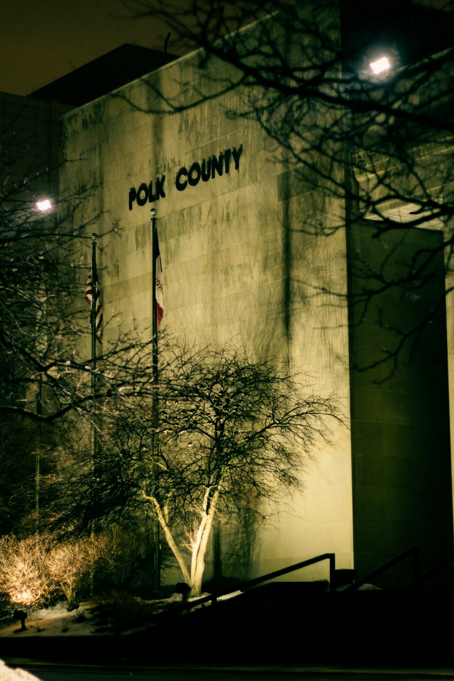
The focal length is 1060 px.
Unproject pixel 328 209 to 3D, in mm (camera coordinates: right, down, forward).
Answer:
(2974, -3822, 31078)

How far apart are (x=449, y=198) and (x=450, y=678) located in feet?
42.1

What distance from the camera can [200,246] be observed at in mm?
35812

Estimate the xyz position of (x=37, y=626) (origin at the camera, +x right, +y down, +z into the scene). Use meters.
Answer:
(-4.92, 7.43, 27.64)

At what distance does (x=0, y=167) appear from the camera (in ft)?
160

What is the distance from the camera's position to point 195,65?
36344 mm

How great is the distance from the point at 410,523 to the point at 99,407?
1941 cm

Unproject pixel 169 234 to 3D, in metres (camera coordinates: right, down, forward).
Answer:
(-2.01, -3.69, 37.25)

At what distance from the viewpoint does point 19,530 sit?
34219mm

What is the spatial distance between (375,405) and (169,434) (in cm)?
623

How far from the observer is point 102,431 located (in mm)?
11992

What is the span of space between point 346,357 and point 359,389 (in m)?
0.99

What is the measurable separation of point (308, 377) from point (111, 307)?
11029 millimetres

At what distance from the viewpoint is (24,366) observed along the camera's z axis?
13.4 m

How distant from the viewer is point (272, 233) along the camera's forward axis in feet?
108

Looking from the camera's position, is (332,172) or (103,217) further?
(103,217)

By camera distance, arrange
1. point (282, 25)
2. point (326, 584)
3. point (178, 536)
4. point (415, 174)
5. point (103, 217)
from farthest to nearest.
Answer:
point (103, 217)
point (178, 536)
point (326, 584)
point (415, 174)
point (282, 25)

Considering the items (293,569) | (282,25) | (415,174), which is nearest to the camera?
(282,25)

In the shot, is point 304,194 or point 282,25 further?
point 304,194

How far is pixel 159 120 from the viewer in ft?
127

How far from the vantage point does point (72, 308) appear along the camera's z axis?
41031mm

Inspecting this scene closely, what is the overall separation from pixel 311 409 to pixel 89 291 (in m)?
7.55
